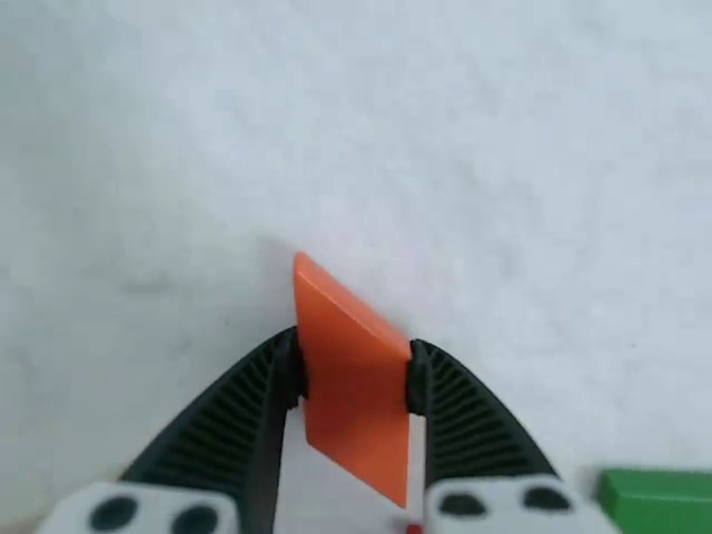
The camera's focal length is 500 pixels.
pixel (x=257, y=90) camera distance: 110 millimeters.
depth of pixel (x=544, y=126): 109 millimeters.
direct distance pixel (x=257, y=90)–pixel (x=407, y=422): 86 millimeters.
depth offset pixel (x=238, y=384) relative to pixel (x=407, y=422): -23 millimeters.
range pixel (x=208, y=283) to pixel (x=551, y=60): 95 millimeters.
